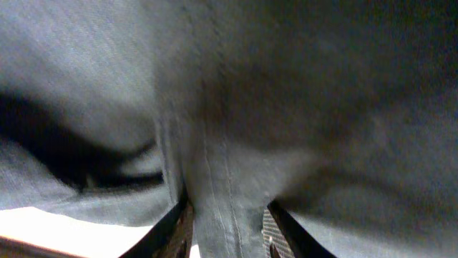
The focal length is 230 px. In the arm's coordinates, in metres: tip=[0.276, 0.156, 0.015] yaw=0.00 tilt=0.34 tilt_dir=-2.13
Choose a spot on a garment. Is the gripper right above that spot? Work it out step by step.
Garment: pixel (240, 103)
Spot straight below the gripper: (229, 196)
Offset right in the image ≈ 0.001 m
Offset up in the image ≈ 0.041 m
Image right, in the arm's axes = (cos(yaw), sin(yaw)) = (cos(0.00), sin(0.00)) = (1.000, 0.000)
Image up, in the arm's axes = (-sin(yaw), cos(yaw)) = (0.000, 1.000)
Move = offset right × image right + offset up × image up = 0.001 × (1.000, 0.000) + 0.041 × (0.000, 1.000) = (0.001, 0.041) m
New position = tip + move = (0.276, 0.156) + (0.001, 0.041) = (0.277, 0.197) m
Distance to move = √(0.001² + 0.041²) = 0.041 m
Lined up (within 0.02 m)? 0.041 ≥ 0.02, so no
